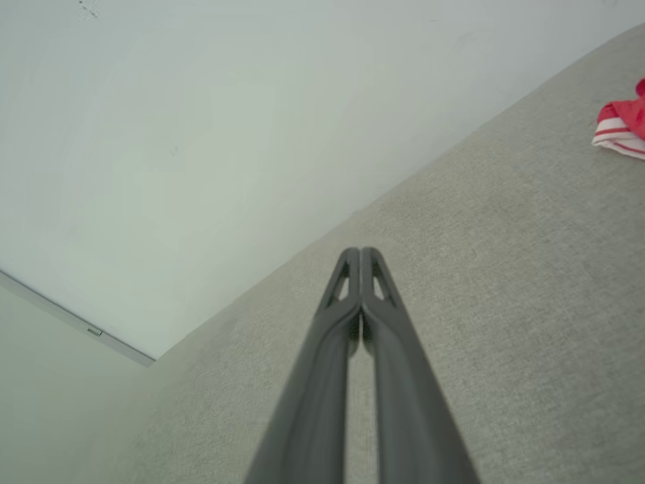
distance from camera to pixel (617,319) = 15.1 cm
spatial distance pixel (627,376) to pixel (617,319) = 3.0 cm
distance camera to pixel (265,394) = 31.2 cm
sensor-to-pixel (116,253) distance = 86.4 cm
